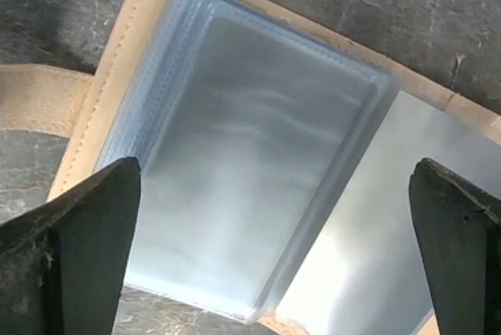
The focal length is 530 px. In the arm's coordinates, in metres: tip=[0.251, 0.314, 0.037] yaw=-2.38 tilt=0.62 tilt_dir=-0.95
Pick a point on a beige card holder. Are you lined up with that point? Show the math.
Beige card holder: at (41, 99)
Going straight down, the gripper lands at: (268, 151)
Error right in the picture ~ -0.067 m
Error up in the picture ~ 0.018 m
Picture right, in the arm's axes = (cos(yaw), sin(yaw)) = (cos(-2.38), sin(-2.38)) = (-0.724, -0.690)
Picture up, in the arm's axes = (-sin(yaw), cos(yaw)) = (0.690, -0.724)
Move = error right * picture right + error up * picture up = -0.067 * (-0.724, -0.690) + 0.018 * (0.690, -0.724) = (0.061, 0.033) m
Goal = tip + move = (0.251, 0.314) + (0.061, 0.033) = (0.312, 0.347) m
Distance to move = sqrt(0.061**2 + 0.033**2) = 0.069 m
Lined up (within 0.02 m)? 0.069 >= 0.02, so no
